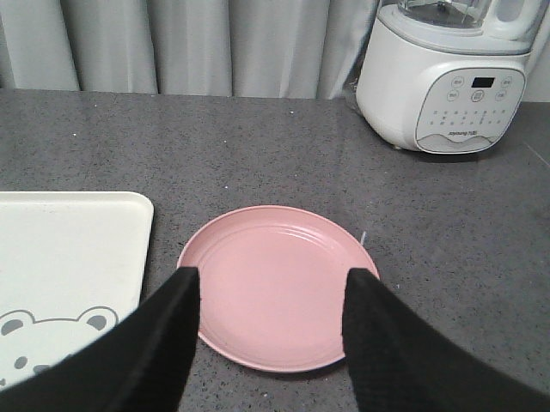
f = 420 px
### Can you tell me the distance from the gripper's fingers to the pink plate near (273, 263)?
13.0 in away.

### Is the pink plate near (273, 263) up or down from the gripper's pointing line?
Go down.

